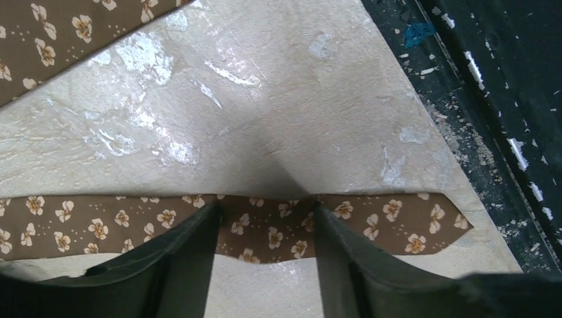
**Where along the depth axis is the point at (x=427, y=47), counting from the camera? Round it.**
5 inches

**Depth of the point at (x=237, y=9) from the viewer? Round it.**
5 inches

**Please tell me the depth of the point at (x=113, y=106) as seen from the camera. Round it.**
6 inches

**From the camera, how far is the point at (x=318, y=183)? Round it.**
6 inches

**What's the camera depth reading for the point at (x=288, y=304)? Round it.**
7 inches

**Please give distance of the point at (x=134, y=310) from the point at (x=113, y=106). Round it.**
4 inches

**What is the distance between the camera and the point at (x=120, y=136)? Round it.**
6 inches

**Please verify whether the lens is less than 2 inches from the point at (x=134, y=310).**
no

